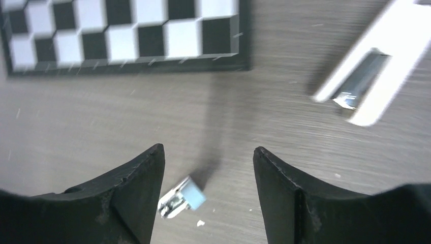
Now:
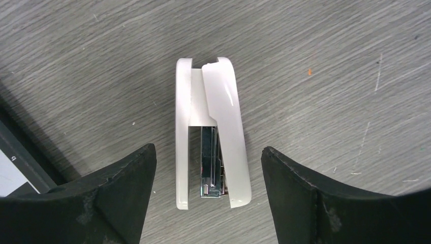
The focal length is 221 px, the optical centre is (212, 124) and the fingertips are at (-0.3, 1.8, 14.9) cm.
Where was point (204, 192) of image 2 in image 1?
[341, 98]
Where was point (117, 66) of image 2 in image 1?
out of view
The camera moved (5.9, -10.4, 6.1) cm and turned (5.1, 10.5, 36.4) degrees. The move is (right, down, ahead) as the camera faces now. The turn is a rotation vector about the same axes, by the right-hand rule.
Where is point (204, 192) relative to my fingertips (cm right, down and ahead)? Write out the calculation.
Match in image 1: (341, 98)
Lens distortion: small
Without the rotation = (341, 98) rotated by (-5.1, -10.5, -36.4) degrees = (262, 65)
Shift in y = 65 − 192 = -127 px
Pixels from centre = 65 − 124 = -59 px
Depth = (focal length × move down − pixels from centre × move ahead) / shift = (221 × (-10.4) − (-59) × 6.1) / (-127) = (-2298.4 − (-359.9)) / (-127) = -1938.5 / (-127) = 15.3 cm
Right of the camera = (x − centre x) × depth / focal length = (204 − 212) × 15.3 / 221 = -0.6 cm
Down from the camera = (y − centre y) × depth / focal length = (192 − 124) × 15.3 / 221 = 4.7 cm
From the fingertips = (right, down, depth) − fingertips = (-0.6, 4.7, 15.3) − (-0.3, 1.8, 14.9) = (-0.3, 2.9, 0.4) cm
If I closed now, would that point be between the fingertips? no
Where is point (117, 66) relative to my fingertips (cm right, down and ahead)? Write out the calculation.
Match in image 1: out of view, so can't triangulate
Estimated depth ≈ 15.9 cm
Right of the camera ≈ -7.0 cm
Down from the camera ≈ -4.2 cm
From the fingertips = (right, down, depth) − fingertips = (-7.0, -4.2, 15.9) − (-0.3, 1.8, 14.9) = (-6.7, -6.0, 1.0) cm
If I closed now, would that point be between the fingertips? no
